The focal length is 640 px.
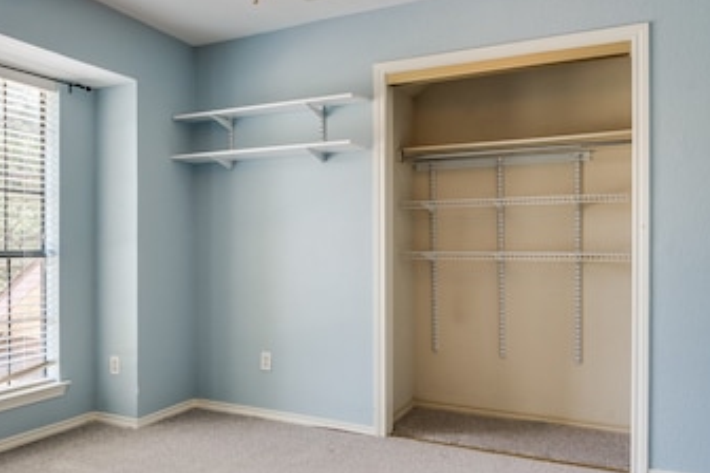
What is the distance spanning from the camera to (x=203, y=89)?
4.40 metres

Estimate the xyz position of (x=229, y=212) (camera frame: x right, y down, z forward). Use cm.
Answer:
(-88, -17, 430)

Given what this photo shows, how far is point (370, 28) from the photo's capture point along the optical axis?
394 centimetres

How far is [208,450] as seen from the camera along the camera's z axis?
3.40m

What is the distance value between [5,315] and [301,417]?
6.31ft

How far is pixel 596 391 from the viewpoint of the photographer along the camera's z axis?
4.30 m

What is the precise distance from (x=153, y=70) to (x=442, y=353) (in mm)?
2768

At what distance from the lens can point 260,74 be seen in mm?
4207

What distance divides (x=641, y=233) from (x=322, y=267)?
171 cm

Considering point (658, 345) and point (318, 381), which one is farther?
point (318, 381)

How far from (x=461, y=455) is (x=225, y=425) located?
1.43m

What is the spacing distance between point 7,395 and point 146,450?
2.77 feet

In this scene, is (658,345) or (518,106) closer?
(658,345)

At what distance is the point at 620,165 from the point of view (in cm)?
427

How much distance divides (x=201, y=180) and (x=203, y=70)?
768mm

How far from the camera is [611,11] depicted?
3.48 metres

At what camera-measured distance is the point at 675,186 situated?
336cm

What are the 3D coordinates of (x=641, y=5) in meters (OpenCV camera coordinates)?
(1.34, -1.11, 3.44)

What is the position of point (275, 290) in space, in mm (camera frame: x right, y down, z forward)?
(-536, 356, 4135)

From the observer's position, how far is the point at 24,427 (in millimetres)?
3358

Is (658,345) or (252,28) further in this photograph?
(252,28)
